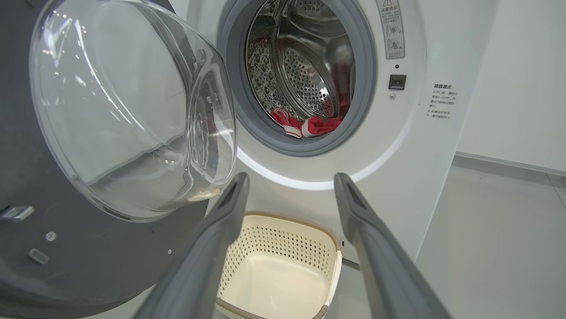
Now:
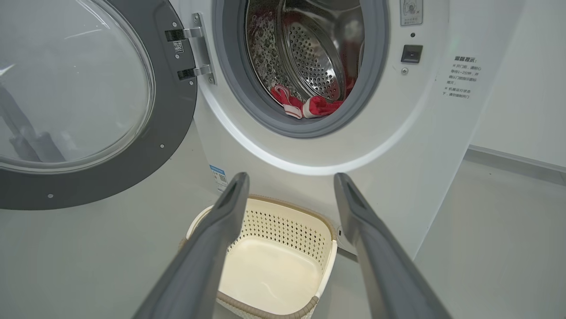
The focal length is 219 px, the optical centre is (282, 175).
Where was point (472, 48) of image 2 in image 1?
[448, 77]
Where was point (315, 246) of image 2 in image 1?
[320, 257]
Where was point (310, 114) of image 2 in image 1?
[309, 134]
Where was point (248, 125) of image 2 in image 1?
[251, 146]
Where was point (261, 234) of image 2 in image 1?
[267, 249]
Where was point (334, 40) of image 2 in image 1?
[326, 62]
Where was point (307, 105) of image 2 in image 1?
[305, 125]
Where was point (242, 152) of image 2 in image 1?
[246, 171]
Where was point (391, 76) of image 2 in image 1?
[380, 101]
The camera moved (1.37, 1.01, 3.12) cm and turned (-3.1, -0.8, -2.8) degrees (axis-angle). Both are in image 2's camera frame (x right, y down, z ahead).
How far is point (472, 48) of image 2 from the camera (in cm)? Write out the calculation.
Same point in image 1: (448, 77)
Lens distortion: too large to triangulate
Depth ≈ 22.3 cm
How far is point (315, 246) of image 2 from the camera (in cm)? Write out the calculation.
Same point in image 1: (320, 257)
Lens distortion: small
Without the rotation = (320, 257) rotated by (3.1, 0.8, 2.8) degrees = (319, 246)
Parallax in x = 319 - 315 = 4 px, too small to triangulate
Depth ≈ 51.7 cm
